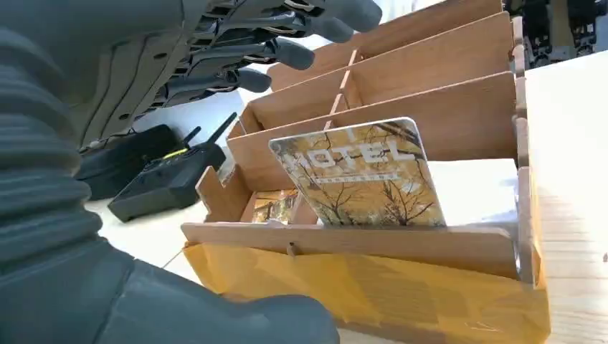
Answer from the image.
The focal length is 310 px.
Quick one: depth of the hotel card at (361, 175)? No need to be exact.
The camera is 4 in from the hotel card at (361, 175).
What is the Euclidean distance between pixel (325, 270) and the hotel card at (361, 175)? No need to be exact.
Roughly 3 in.
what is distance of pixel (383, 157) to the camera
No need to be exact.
Estimated at 4 in.
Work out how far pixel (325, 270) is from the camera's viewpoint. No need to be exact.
Looks like 6 in.
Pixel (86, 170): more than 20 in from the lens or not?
Yes.
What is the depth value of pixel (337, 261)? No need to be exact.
Pixel (337, 261) sits about 6 in away.
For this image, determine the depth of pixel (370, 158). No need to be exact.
4 in or so.
